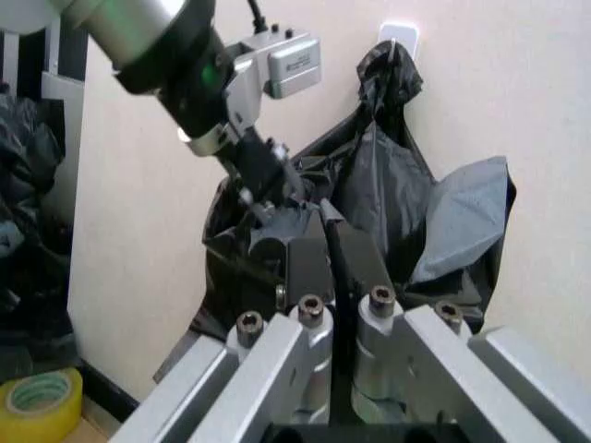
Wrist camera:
Depth estimate for the tape roll near (37, 397), please. 53.9 centimeters
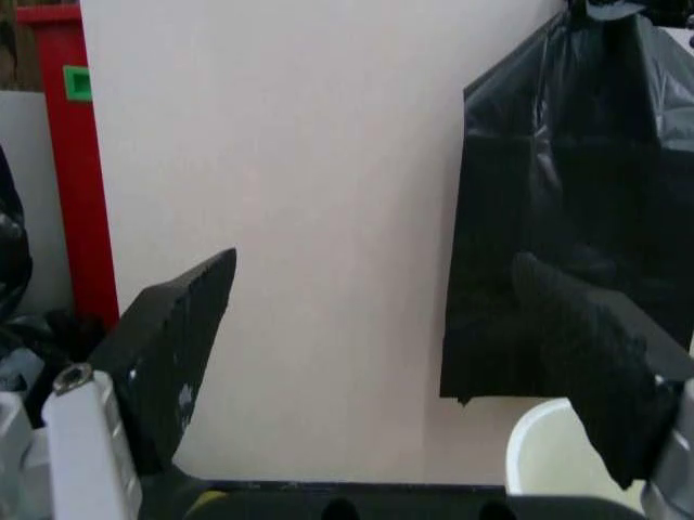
Depth estimate for the red panel near (77, 164), please. 58.6 centimeters
